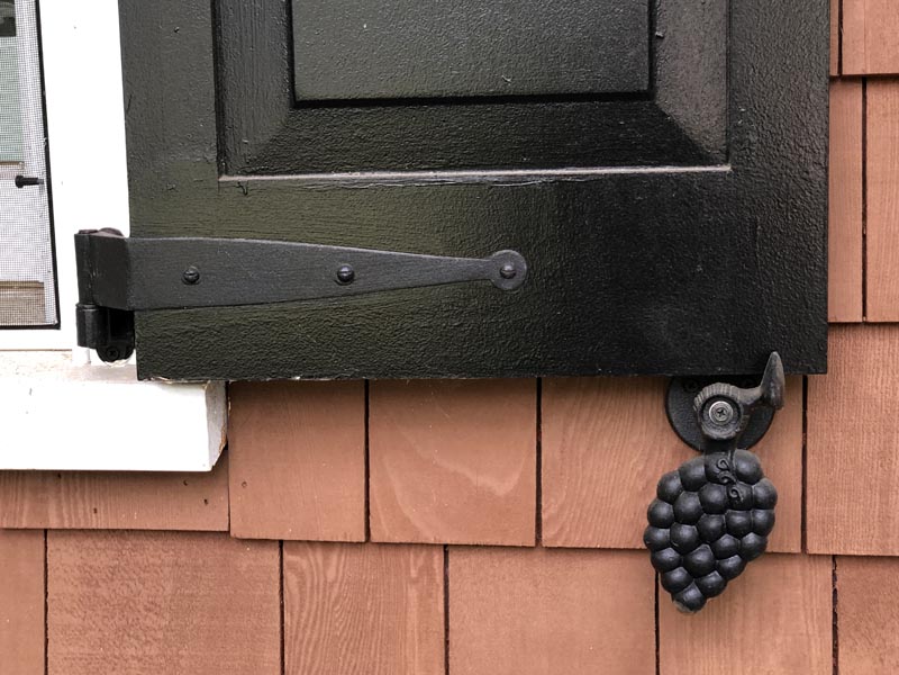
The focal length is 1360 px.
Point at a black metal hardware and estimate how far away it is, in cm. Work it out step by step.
Position in the image: (244, 277)
Edge pixels: (79, 287), (524, 260)
Size in the image = √((524 − 79)² + (287 − 260)²) = 446 px
Actual size ≈ 23.3 cm
Depth = focal length × actual size / size in the image = 1360 × 23.3 / 446 = 71.0 cm
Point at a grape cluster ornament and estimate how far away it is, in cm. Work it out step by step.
Position in the image: (715, 495)
Edge pixels: (681, 610), (773, 353)
Size in the image = √((773 − 681)² + (610 − 353)²) = 273 px
Actual size ≈ 14.3 cm
Depth = focal length × actual size / size in the image = 1360 × 14.3 / 273 = 71.2 cm
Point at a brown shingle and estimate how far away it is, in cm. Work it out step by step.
Position in the image: (845, 204)
Edge pixels: (845, 321), (847, 80)
Size in the image = √((847 − 845)² + (321 − 80)²) = 241 px
Actual size ≈ 12.8 cm
Depth = focal length × actual size / size in the image = 1360 × 12.8 / 241 = 72.2 cm
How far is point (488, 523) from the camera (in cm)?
76.0
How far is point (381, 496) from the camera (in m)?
0.76
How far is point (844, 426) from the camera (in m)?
0.73
